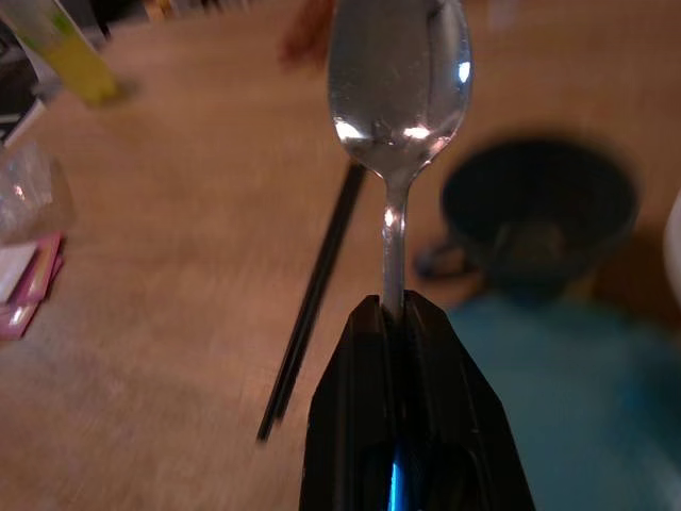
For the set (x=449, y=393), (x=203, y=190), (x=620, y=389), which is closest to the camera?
(x=449, y=393)

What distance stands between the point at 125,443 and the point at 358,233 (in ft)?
0.69

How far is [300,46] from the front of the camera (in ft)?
1.64

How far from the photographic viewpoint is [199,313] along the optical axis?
322 millimetres

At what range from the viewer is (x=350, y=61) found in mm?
128

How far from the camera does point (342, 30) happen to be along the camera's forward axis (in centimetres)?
12.9

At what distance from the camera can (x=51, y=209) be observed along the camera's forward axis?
45.5 cm

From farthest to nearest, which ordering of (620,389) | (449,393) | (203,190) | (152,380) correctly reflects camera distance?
(203,190)
(152,380)
(620,389)
(449,393)

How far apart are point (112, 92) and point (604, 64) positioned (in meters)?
0.59

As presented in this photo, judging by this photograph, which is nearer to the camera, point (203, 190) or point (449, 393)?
point (449, 393)

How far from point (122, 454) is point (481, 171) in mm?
281

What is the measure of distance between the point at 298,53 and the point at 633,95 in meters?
0.34

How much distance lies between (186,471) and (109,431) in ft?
0.23

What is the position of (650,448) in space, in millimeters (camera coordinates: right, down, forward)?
(141, 92, 194)

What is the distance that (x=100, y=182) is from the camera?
462mm

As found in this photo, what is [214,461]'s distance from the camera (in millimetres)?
250

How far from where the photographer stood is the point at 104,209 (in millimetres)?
434

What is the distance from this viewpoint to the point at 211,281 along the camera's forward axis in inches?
13.31

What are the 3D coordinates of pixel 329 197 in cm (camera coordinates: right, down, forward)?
(-1.0, -4.1, 35.1)

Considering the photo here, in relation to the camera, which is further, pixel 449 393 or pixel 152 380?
pixel 152 380

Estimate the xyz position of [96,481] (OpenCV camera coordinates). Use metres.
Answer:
(-0.153, 0.147, 0.264)

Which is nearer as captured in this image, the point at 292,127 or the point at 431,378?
the point at 431,378

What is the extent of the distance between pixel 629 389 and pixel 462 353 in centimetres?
18.2
